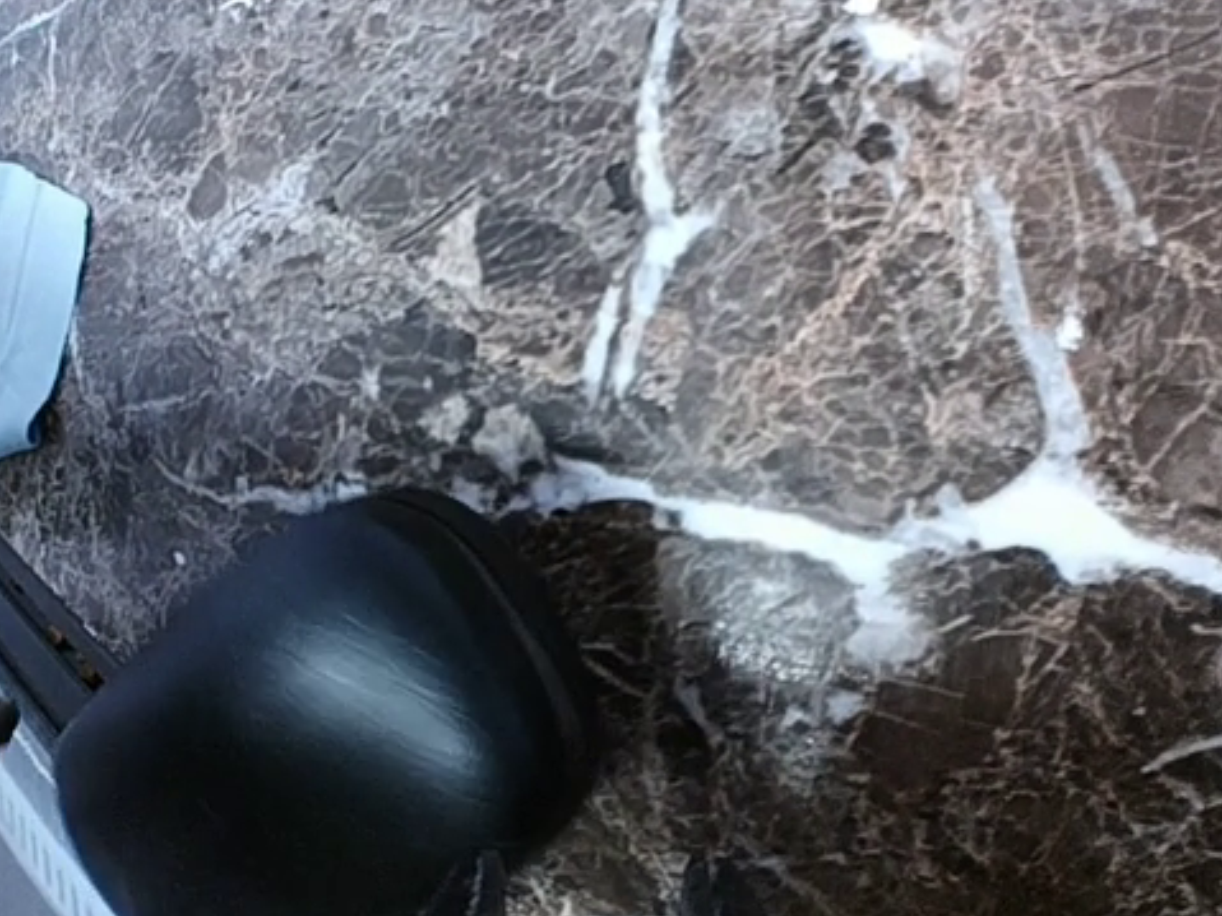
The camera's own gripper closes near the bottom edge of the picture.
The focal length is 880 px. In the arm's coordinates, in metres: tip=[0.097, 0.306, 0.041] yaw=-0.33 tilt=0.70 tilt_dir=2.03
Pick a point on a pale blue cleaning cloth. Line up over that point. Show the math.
Pale blue cleaning cloth: pixel (14, 258)
Spot straight below the gripper: (708, 806)
Gap right in the picture ≈ -0.253 m
Gap up in the picture ≈ 0.124 m
Picture right, in the arm's axes = (cos(yaw), sin(yaw)) = (cos(-0.33), sin(-0.33)) = (0.946, -0.324)
Picture up, in the arm's axes = (-sin(yaw), cos(yaw)) = (0.324, 0.946)
Move = gap right × picture right + gap up × picture up = -0.253 × (0.946, -0.324) + 0.124 × (0.324, 0.946) = (-0.199, 0.199) m
New position = tip + move = (0.097, 0.306) + (-0.199, 0.199) = (-0.102, 0.505) m
Distance to move = √((-0.199)² + 0.199²) = 0.281 m
Lined up before the move (within 0.02 m)? 0.281 ≥ 0.02, so no
